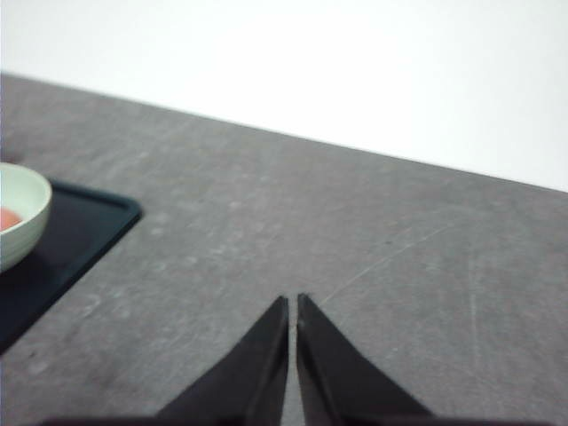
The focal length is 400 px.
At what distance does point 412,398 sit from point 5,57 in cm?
91.0

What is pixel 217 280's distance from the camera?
363 mm

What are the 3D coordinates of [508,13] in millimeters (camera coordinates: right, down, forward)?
(319, -291, 591)

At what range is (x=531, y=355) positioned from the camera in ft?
1.142

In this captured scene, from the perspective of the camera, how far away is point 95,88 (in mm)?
738

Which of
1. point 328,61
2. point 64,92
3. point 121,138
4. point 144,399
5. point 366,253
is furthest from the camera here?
point 64,92

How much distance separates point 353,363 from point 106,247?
1.112ft

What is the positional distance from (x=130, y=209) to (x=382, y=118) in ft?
1.492

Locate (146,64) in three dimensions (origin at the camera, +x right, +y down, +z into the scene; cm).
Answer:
(-25.3, -25.7, 70.4)

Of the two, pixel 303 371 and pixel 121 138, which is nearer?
pixel 303 371

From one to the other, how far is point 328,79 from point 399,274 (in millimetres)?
389

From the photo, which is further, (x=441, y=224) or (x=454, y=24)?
(x=454, y=24)

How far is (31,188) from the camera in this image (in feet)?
1.122

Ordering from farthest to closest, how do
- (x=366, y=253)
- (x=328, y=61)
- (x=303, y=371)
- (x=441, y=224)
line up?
(x=328, y=61)
(x=441, y=224)
(x=366, y=253)
(x=303, y=371)

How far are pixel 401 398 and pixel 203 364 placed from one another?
24.1 centimetres

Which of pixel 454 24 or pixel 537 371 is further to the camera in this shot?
pixel 454 24

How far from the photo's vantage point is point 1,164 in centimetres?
35.0

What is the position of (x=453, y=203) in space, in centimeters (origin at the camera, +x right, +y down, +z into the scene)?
(23.6, -1.2, 59.0)

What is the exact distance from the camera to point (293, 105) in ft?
2.313

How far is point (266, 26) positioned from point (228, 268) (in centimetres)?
44.2

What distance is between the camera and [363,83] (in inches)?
26.39

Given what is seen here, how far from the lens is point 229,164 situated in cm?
57.6

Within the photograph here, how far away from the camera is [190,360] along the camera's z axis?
0.937 feet
